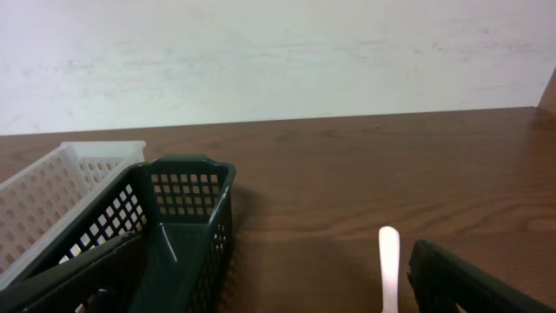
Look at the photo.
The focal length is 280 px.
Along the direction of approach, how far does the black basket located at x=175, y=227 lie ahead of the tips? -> Approximately 20.7 cm
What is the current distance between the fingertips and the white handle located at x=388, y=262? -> Approximately 24.1 cm
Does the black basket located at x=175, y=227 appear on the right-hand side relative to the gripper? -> No
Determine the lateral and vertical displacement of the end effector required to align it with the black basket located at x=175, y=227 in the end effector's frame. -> 12.6 cm to the left; 15.4 cm down
